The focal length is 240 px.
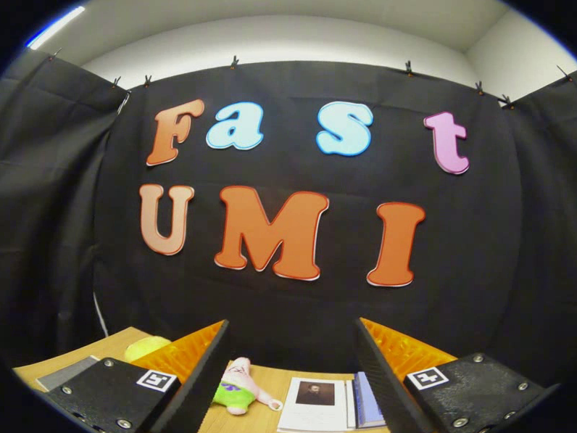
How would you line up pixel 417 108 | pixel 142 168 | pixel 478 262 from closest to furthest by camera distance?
pixel 478 262 → pixel 417 108 → pixel 142 168

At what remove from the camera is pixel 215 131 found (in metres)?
0.873

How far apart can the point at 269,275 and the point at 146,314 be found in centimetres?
66.4

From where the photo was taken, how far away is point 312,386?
509mm

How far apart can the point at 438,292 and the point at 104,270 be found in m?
1.483

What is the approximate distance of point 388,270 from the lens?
711 millimetres

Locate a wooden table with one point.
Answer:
(252,432)

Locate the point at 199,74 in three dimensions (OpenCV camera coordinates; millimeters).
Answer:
(-458, -839, 949)

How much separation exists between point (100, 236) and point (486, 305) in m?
1.776

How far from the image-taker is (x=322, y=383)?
1.725 ft

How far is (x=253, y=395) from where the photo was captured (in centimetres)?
43.9

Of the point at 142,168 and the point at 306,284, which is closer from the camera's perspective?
the point at 306,284

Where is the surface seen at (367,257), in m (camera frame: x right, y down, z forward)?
(0.255, 0.149, 0.726)

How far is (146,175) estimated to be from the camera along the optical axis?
3.035 feet

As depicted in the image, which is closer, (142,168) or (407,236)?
(407,236)

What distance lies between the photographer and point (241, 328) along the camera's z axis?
0.768m

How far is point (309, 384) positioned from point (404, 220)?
2.175 ft

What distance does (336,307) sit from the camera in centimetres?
72.4
